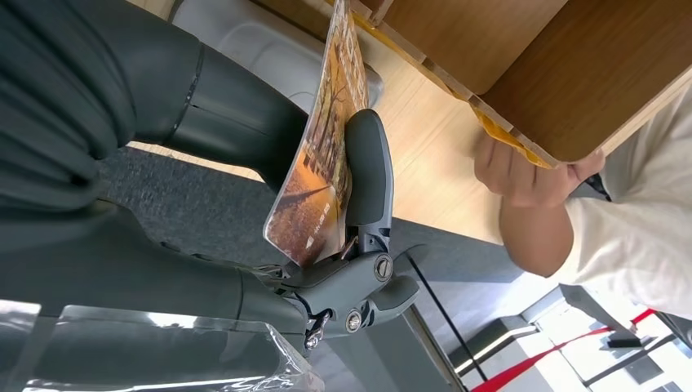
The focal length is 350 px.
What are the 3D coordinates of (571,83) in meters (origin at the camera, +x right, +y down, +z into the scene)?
(0.109, -0.056, 0.167)

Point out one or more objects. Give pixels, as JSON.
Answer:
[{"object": "card", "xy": [322, 163]}]

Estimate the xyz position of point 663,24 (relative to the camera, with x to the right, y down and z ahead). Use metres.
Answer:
(0.131, -0.072, 0.144)

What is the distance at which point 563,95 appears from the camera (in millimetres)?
169

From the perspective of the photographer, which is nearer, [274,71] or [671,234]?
[274,71]

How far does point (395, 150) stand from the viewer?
314 mm

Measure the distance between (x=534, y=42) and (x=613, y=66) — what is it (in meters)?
0.043

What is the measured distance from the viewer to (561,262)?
0.500 metres

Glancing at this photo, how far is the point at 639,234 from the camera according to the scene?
48.7 cm

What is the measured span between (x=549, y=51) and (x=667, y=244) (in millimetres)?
475

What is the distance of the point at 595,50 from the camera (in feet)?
0.531

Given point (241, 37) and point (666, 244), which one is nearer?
point (241, 37)

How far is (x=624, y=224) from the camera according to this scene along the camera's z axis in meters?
0.492

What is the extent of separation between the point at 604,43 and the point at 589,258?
0.442 metres

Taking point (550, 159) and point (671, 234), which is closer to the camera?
point (550, 159)

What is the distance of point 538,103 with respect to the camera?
177 mm

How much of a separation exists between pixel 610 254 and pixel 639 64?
452 mm

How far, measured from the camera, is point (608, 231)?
493mm
